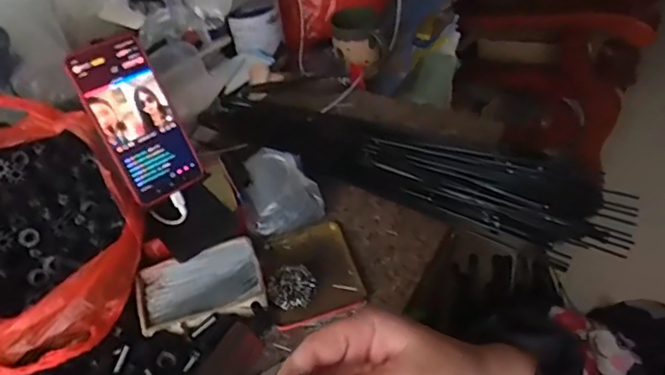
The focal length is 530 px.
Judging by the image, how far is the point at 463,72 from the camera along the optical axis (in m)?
1.60

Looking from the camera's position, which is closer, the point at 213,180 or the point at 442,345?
the point at 442,345

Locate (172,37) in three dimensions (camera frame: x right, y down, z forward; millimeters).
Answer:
(-258, -243, 852)

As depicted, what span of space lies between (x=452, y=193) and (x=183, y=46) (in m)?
0.49

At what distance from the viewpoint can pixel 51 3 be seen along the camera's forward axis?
0.80m

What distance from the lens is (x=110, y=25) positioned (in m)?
0.89

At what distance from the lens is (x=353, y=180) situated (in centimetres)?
67.4

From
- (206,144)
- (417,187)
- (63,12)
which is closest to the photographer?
(417,187)

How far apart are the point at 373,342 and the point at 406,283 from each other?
0.953 feet

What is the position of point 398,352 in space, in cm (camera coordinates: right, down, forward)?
(3.5, 8.7, 27.9)

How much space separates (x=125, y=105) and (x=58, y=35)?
0.870 feet

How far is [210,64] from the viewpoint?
38.15 inches

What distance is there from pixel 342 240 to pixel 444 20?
832mm

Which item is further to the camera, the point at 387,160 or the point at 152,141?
the point at 387,160

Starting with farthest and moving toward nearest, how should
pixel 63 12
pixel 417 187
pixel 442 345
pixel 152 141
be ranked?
1. pixel 63 12
2. pixel 417 187
3. pixel 152 141
4. pixel 442 345

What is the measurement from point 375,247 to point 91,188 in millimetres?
317

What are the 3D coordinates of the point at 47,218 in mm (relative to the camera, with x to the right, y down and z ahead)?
(-292, 31, 540)

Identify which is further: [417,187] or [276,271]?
[417,187]

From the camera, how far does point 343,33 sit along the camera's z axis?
89.1 centimetres

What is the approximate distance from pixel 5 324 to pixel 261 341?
232 mm

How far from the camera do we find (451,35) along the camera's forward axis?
4.122 ft

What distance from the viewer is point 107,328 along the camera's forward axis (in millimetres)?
500

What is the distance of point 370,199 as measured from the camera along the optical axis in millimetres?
658
